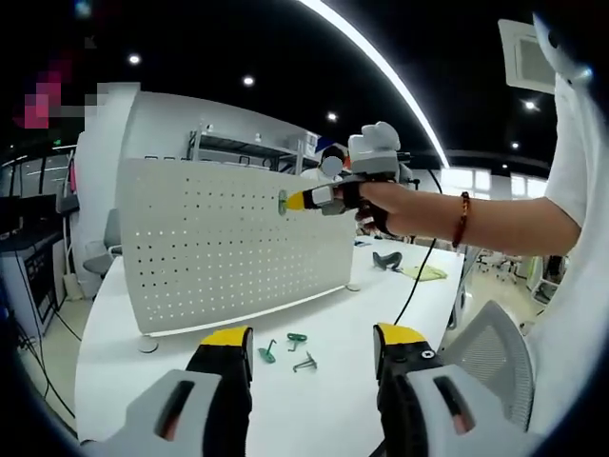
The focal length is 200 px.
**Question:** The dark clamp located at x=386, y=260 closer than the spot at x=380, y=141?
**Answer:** no

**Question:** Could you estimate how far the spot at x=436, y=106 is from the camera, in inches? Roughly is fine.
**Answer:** around 94 inches

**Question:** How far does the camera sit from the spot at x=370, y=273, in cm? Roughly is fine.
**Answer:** around 94 centimeters

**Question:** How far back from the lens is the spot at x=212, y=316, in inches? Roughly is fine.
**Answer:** around 16 inches

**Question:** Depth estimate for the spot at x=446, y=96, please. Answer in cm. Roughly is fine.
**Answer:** around 202 centimeters

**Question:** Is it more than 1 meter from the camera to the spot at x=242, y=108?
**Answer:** yes

